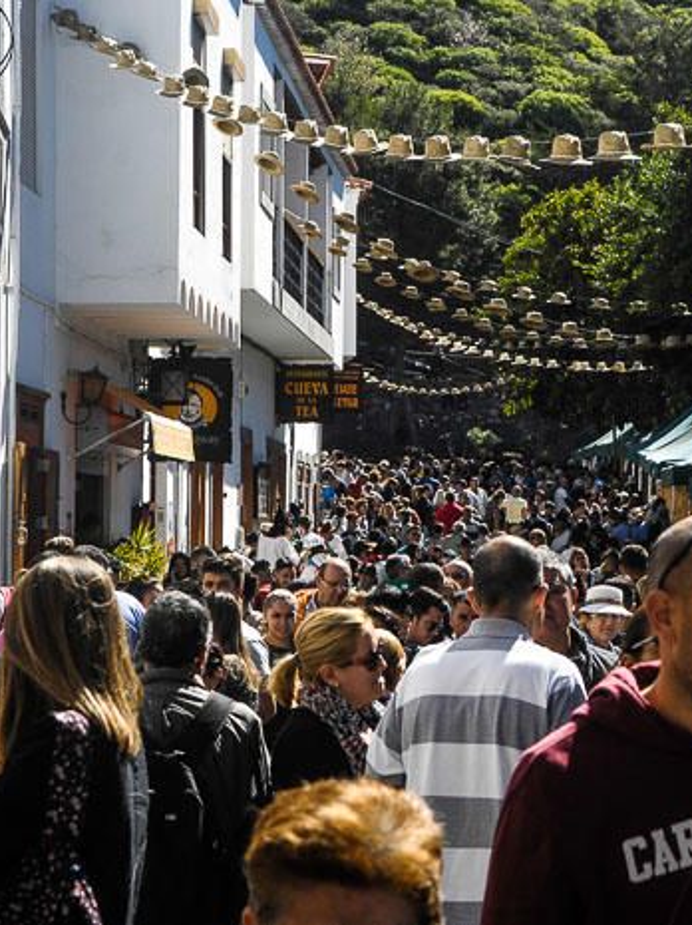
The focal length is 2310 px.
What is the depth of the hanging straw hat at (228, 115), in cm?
1889.1
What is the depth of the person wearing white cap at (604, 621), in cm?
1278.9
